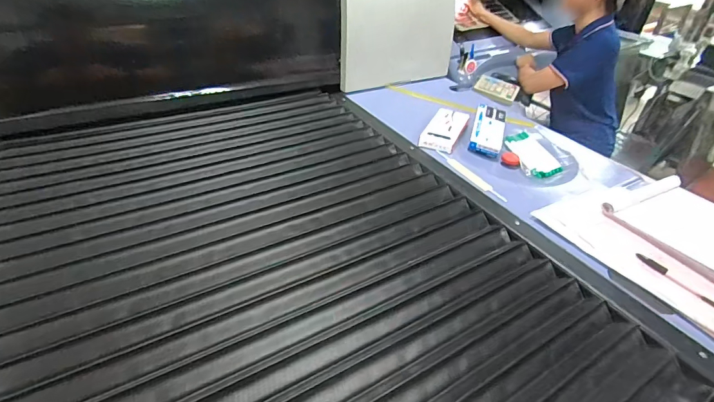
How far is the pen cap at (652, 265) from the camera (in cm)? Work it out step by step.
Edge pixels: (635, 254), (666, 273)
Real span ≈ 5.4 cm
Apparent span = √((666 − 635)² + (273 − 254)²) = 36 px
Focal length ≈ 400 px
Distance from the camera = focal length × real span ÷ apparent span = 400 × 5.4 ÷ 36 = 60.0 cm
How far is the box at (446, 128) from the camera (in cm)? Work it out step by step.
Edge pixels: (454, 110), (432, 149)
Real span ≈ 10.0 cm
Apparent span = √((454 − 432)² + (149 − 110)²) = 45 px
Distance from the camera = focal length × real span ÷ apparent span = 400 × 10.0 ÷ 45 = 88.9 cm
